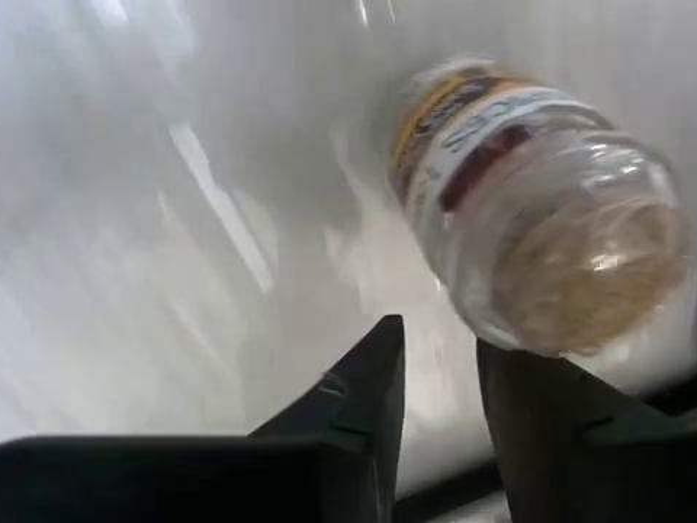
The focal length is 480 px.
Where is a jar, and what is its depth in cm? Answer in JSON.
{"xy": [535, 193], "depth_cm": 7.1}
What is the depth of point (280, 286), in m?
0.133
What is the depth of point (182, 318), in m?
0.131
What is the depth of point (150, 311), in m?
0.127
